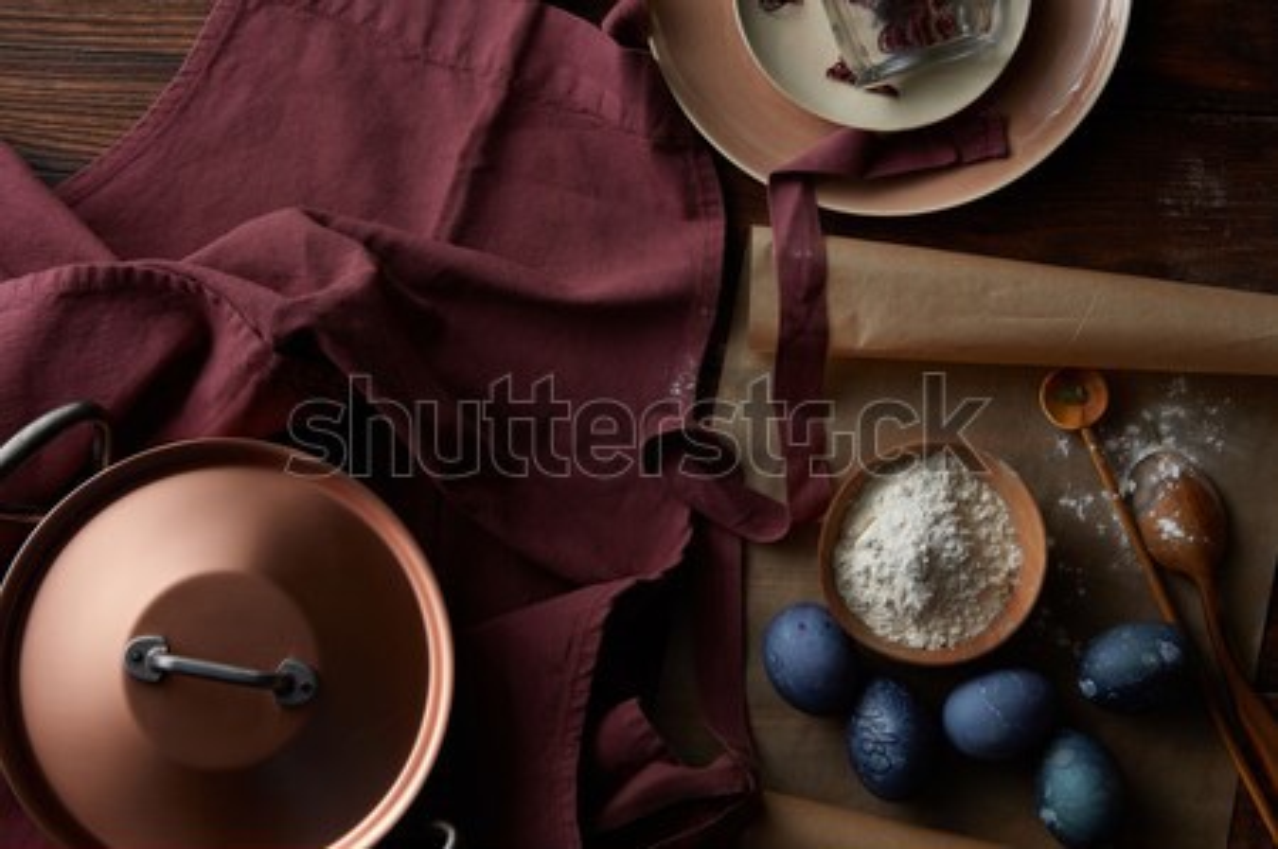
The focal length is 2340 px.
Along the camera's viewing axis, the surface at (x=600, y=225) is 1206 millimetres out.
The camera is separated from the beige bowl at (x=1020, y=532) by 1151 millimetres.
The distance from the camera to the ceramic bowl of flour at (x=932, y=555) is 1132 millimetres.
